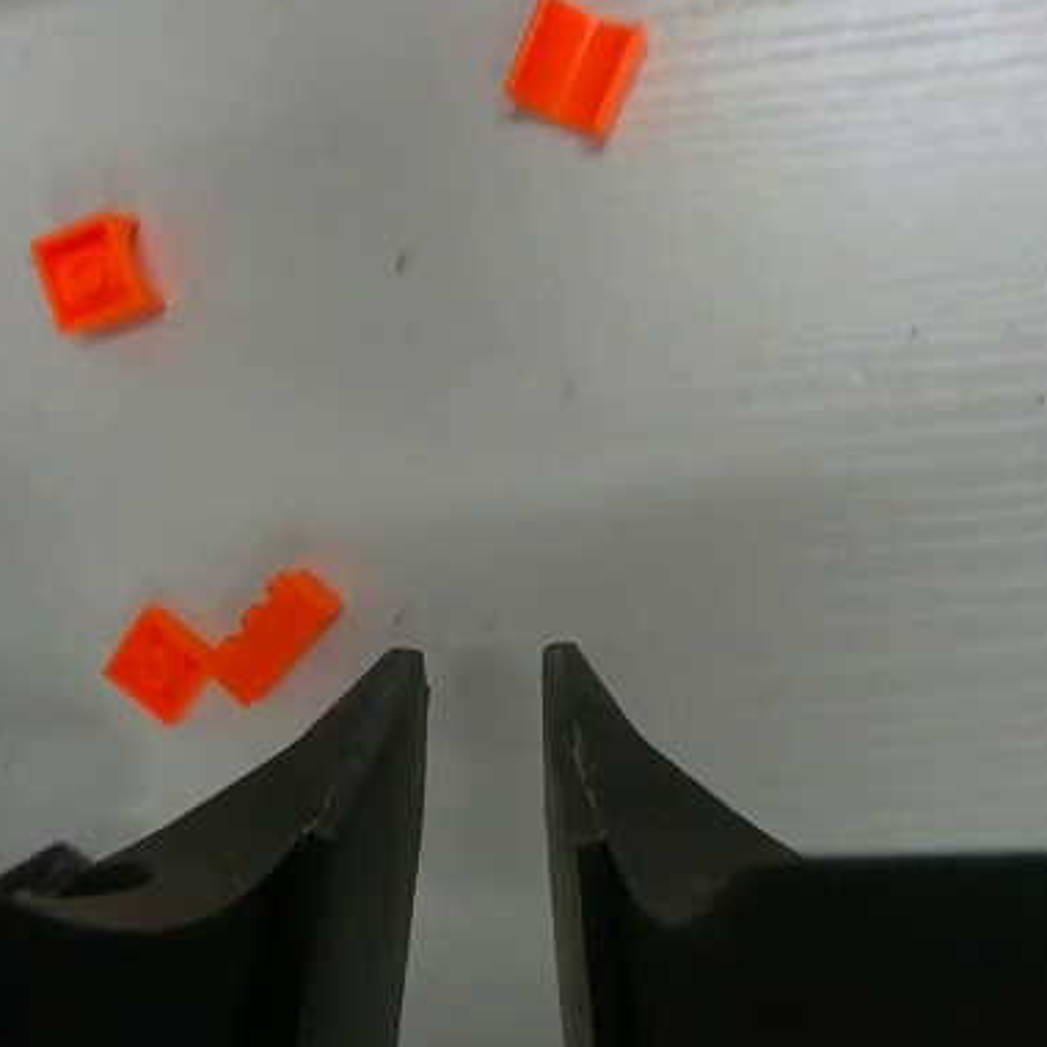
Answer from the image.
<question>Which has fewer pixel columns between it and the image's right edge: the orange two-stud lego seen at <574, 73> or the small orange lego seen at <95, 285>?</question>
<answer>the orange two-stud lego</answer>
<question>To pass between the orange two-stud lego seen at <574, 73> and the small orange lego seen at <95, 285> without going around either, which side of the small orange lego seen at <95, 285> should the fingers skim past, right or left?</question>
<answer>right</answer>
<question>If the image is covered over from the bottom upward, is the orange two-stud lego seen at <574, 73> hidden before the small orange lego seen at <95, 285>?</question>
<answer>no</answer>
